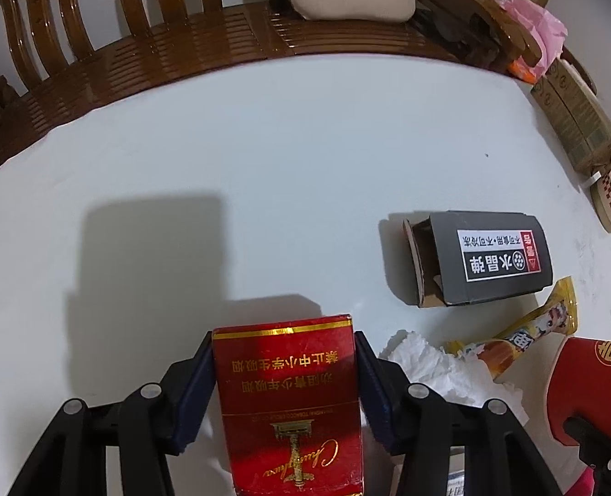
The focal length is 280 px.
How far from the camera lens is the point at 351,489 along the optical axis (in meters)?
0.084

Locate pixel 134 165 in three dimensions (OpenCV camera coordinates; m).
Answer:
(-0.117, -0.059, 0.162)

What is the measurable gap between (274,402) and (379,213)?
11.7 centimetres

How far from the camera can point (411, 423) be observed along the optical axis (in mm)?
65

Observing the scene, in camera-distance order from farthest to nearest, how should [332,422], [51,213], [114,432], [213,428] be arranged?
[51,213] > [213,428] > [332,422] > [114,432]

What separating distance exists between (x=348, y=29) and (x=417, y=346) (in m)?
0.829

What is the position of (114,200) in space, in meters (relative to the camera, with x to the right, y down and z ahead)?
(-0.124, -0.033, 0.152)

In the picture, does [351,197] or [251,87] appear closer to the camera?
[351,197]

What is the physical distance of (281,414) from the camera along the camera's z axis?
0.303 ft

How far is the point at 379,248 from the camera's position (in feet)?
0.506

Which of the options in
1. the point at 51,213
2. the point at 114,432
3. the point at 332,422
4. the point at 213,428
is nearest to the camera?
the point at 114,432

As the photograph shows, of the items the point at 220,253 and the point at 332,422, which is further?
the point at 220,253

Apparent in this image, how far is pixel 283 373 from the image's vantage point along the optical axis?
0.317 feet

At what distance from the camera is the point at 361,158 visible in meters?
0.174

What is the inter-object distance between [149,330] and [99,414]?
0.242 ft

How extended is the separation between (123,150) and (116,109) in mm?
58

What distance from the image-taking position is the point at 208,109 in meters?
0.181

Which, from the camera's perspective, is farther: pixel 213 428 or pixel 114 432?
pixel 213 428

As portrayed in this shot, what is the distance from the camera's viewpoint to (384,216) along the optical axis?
16.1 cm

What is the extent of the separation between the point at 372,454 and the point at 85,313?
0.184m

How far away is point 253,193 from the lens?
160mm

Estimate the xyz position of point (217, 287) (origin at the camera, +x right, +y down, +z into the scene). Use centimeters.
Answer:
(-4.6, 2.0, 14.0)

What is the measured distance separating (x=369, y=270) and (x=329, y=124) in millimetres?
104
